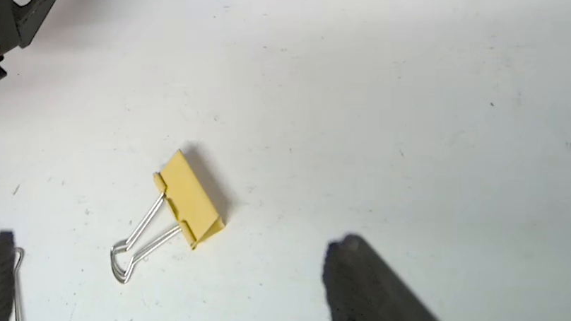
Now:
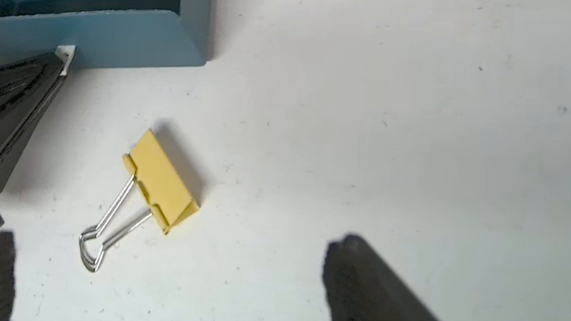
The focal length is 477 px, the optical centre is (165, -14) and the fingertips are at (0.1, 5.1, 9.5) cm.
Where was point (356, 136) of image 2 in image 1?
[374, 163]
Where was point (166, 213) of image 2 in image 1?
[194, 229]
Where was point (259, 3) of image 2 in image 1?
[283, 36]
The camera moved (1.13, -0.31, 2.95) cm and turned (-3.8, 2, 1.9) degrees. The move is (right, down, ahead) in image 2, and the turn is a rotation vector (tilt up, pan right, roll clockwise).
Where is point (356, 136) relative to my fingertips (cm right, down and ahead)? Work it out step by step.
In image 1: (374, 163)
Lens distortion: small, but non-square pixels can throw off triangulation
Depth ≈ 27.7 cm
Right of the camera ≈ 11.1 cm
Down from the camera ≈ 8.1 cm
Offset = (right, down, depth) − fingertips = (11.1, 8.1, 27.7) − (0.1, 5.1, 9.5) = (11.0, 3.0, 18.2) cm
If I closed now, would that point be between the fingertips? no
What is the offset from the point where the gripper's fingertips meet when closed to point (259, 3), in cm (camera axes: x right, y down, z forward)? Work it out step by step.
In image 1: (283, 36)
Lens distortion: small
Without the rotation = (283, 36) rotated by (3.8, -2, -1.9) degrees = (266, 0)
Parallax in x = 266 − 259 = 7 px, too small to triangulate
Depth ≈ 34.2 cm
Right of the camera = (x − centre x) × depth / focal length = (259 − 165) × 34.2 / 477 = 6.7 cm
Down from the camera = (y − centre y) × depth / focal length = (3 − (-14)) × 34.2 / 477 = 1.2 cm
Offset = (right, down, depth) − fingertips = (6.7, 1.2, 34.2) − (0.1, 5.1, 9.5) = (6.6, -3.9, 24.7) cm
If I closed now, would that point be between the fingertips? no
